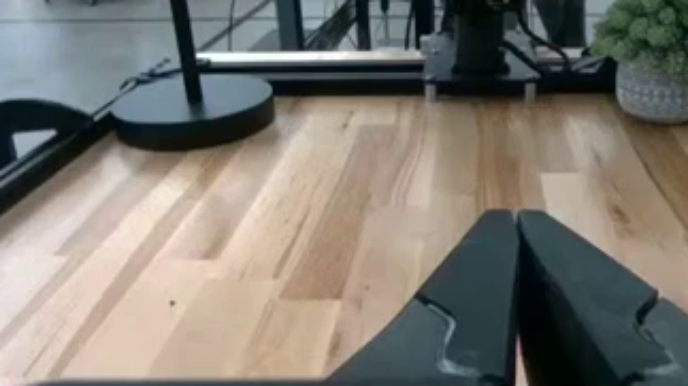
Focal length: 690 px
### Which of the surface at [92, 248] or the surface at [26, 7] is the shorter distance from the camera?
surface at [92, 248]

### What's the depth of the surface at [395, 56] in this frame? I need it in centimetres.
85.2

### Which is at a greater distance from the camera, the surface at [282, 180] or the surface at [301, 103]?
surface at [301, 103]

### What distance is the surface at [465, 84] from the camera at? I need it in centimetres.
73.7

### From where this photo was taken, how far away is the surface at [559, 122]? I need it in centimetres.
66.3

### Using depth, how far is the surface at [301, 103] from the surface at [465, 84]? I need it in centimetres.
18.1

